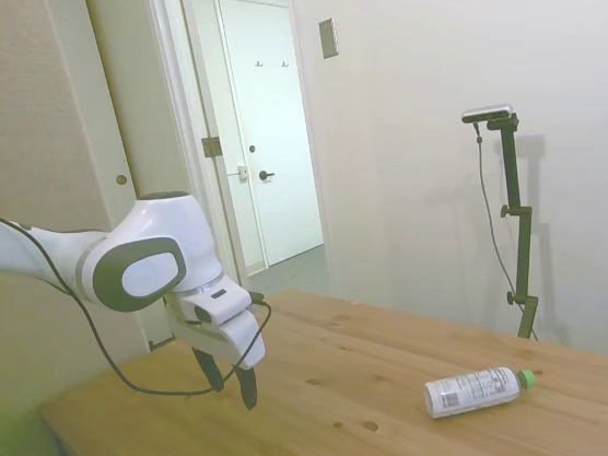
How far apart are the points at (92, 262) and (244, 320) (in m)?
0.201
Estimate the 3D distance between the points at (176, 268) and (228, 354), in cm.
15.4
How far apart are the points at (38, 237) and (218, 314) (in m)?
0.239
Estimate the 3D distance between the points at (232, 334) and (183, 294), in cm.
8.9
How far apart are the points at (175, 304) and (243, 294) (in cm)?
9.6
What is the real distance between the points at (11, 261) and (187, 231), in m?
0.201
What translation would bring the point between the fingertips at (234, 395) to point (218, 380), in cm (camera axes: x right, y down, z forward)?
-3.3, -1.9, 2.1
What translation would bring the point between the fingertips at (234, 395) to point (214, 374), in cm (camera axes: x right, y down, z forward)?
-3.7, -3.0, 1.5
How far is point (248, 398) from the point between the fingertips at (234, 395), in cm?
5.3
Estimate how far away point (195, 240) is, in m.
0.586
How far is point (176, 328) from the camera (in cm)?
70.4
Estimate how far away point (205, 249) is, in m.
0.599
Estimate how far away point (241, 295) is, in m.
0.608
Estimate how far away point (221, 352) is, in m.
0.634
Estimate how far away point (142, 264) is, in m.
0.519
